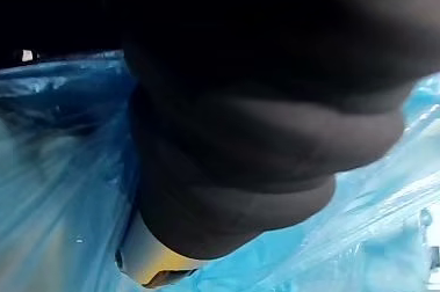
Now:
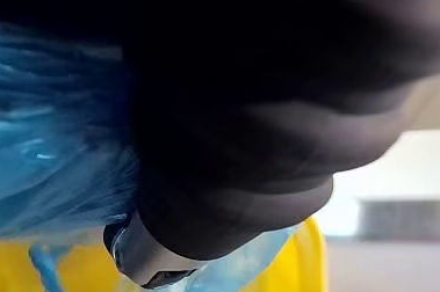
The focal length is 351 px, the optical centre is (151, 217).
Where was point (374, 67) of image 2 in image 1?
on the gripper
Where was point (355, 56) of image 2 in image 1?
on the gripper
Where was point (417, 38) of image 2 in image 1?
on the gripper
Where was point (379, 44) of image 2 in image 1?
on the gripper
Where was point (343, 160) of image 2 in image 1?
on the gripper
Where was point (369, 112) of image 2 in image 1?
on the gripper
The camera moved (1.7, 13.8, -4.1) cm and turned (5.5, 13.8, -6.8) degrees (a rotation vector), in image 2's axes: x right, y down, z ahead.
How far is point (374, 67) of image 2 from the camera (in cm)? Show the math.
Same point in image 1: it moves with the camera, so can't triangulate
Depth by eye ≈ 6.7 cm
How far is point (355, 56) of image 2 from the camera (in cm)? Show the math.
Same point in image 1: it moves with the camera, so can't triangulate
Depth by eye ≈ 6.6 cm
